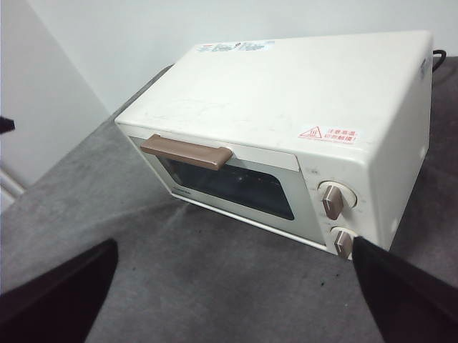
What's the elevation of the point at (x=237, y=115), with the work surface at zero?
approx. 20.1 cm
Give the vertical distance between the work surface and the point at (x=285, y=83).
approx. 20.2 cm
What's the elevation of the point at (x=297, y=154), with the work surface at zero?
approx. 19.8 cm
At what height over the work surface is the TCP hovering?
approx. 29.7 cm
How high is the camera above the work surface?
approx. 39.8 cm
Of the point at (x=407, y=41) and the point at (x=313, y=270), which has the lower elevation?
the point at (x=313, y=270)
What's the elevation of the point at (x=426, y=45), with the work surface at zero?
approx. 20.1 cm
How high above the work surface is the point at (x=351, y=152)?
approx. 20.3 cm
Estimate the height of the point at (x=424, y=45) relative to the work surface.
approx. 20.3 cm
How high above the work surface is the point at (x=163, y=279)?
approx. 0.0 cm
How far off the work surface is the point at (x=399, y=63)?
approx. 20.3 cm
